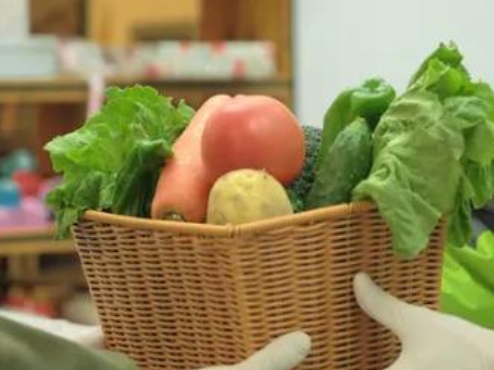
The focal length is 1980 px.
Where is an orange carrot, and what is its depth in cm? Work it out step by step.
Pixel: (187, 173)
Opposite edges: (173, 220), (209, 99)
Span in the image = √((209 - 173)² + (220 - 99)²) = 126 px
Physical span ≈ 9.9 cm
Distance = focal length · physical span / span in the image = 1980 · 9.9 / 126 = 155.6 cm
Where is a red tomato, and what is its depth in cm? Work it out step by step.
Pixel: (252, 139)
Opposite edges: (203, 133), (303, 143)
Span in the image = √((303 - 203)² + (143 - 133)²) = 100 px
Physical span ≈ 7.8 cm
Distance = focal length · physical span / span in the image = 1980 · 7.8 / 100 = 154.4 cm
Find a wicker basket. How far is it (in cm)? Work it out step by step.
Pixel: (252, 293)
Opposite edges: (88, 284), (438, 299)
Span in the image = √((438 - 88)² + (299 - 284)²) = 350 px
Physical span ≈ 27.3 cm
Distance = focal length · physical span / span in the image = 1980 · 27.3 / 350 = 154.4 cm
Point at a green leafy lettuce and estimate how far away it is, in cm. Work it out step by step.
Pixel: (438, 154)
Opposite edges: (408, 257), (461, 55)
Span in the image = √((461 - 408)² + (257 - 55)²) = 209 px
Physical span ≈ 16.4 cm
Distance = focal length · physical span / span in the image = 1980 · 16.4 / 209 = 155.4 cm
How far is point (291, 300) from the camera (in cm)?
152.4
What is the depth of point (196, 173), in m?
1.558
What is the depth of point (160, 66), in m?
3.783
